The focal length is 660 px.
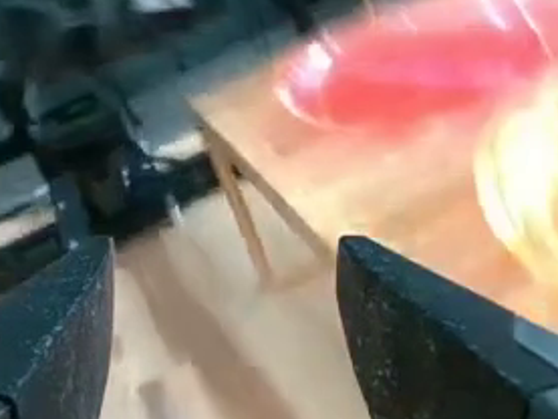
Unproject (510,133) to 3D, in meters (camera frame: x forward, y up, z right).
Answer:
(0.267, 0.030, 0.087)

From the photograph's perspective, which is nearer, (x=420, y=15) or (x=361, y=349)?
(x=361, y=349)

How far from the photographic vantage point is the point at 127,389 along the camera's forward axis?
477 mm

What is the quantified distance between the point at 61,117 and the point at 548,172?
468mm

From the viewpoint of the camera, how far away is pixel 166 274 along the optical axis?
585mm

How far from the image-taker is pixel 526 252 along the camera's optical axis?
0.206 m

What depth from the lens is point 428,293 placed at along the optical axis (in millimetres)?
87

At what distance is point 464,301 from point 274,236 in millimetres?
504

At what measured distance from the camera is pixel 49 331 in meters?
0.069

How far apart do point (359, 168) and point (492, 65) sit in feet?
0.328

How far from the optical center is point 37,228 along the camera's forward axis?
71.8 centimetres

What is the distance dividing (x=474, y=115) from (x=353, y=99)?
0.070m

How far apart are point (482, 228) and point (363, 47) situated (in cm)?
17.9

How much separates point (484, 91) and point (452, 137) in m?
0.043

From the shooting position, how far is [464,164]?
287mm

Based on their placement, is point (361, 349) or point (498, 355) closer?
point (498, 355)

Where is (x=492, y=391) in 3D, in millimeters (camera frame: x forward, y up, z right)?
(71, -18, 21)

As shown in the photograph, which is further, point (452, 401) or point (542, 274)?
point (542, 274)

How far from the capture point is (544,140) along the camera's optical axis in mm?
266

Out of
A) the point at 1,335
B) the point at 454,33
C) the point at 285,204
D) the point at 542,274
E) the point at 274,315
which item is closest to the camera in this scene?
the point at 1,335

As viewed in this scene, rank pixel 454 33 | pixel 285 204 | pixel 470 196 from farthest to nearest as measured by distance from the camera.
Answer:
1. pixel 454 33
2. pixel 285 204
3. pixel 470 196

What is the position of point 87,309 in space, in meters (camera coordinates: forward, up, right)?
(0.078, -0.012, -0.023)

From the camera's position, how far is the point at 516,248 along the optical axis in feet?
0.683
